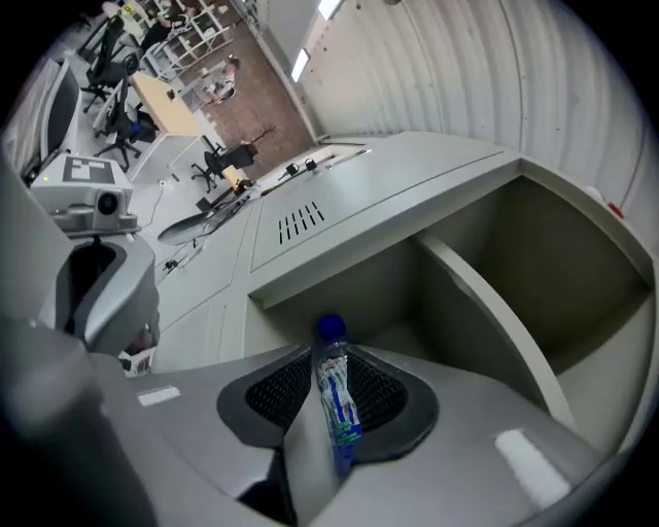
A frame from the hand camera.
> Could you tell me how far apart the surface at (350, 261) and the surface at (300, 202) really are? I need it in millimetres. Return JSON.
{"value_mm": 155}
> Could you tell me how far apart the surface at (279, 239) and the surface at (370, 372) really are? I need it in millimetres. Return JSON.
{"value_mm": 180}
> Could you tell me how far apart the surface at (295, 269) and the surface at (372, 186) really are? I need it in millimetres. Return JSON.
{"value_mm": 154}
> Which is nearer to us in this shot, the surface at (350, 261) or the surface at (370, 372)? Return JSON.
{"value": "surface at (370, 372)"}
> What's the depth to the surface at (226, 227)? I need it in millimetres. Return JSON.
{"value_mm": 347}
> what depth is the surface at (372, 186) at
I need it in millimetres. Return JSON.
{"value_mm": 200}
> Find the difference in distance from the camera, the surface at (300, 202) versus the surface at (279, 239). I need it in millimetres. Return JSON.
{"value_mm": 53}
